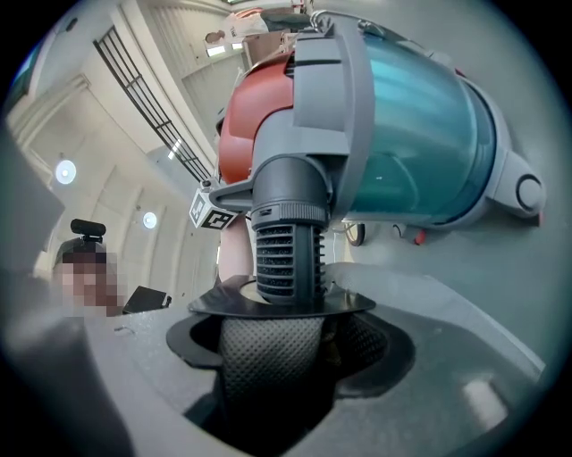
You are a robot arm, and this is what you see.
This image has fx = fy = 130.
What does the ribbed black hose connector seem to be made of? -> Black plastic
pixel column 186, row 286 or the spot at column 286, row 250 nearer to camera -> The spot at column 286, row 250 is nearer the lens.
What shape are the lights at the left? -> The lights at the left look round.
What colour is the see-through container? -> The see-through container is teal blue.
